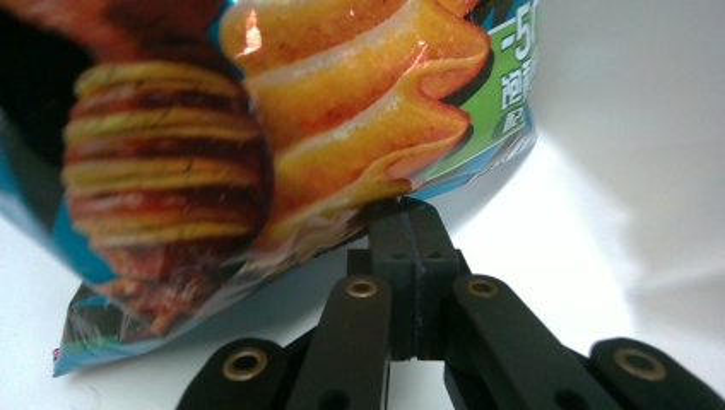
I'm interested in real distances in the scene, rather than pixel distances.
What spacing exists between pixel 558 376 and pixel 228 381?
1.84 inches

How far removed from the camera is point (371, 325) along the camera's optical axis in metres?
0.061

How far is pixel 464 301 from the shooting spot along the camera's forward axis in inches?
2.69

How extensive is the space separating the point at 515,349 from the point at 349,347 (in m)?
0.025

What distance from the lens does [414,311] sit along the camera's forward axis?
80 mm

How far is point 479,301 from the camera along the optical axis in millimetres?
68

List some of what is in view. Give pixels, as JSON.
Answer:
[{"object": "chip bag", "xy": [282, 128]}]

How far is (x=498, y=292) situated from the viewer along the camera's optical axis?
0.070 metres

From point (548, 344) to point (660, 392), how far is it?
1.5 centimetres

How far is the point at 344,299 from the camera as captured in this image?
6.8 centimetres

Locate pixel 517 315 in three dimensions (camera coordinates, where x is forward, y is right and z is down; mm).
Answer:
(64, 27, 19)

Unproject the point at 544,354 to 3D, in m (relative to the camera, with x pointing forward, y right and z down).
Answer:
(0.055, 0.027, 0.022)

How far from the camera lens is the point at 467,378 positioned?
7.1cm

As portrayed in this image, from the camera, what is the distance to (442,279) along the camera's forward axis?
7.8 centimetres

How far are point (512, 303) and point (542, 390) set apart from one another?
2.0 cm
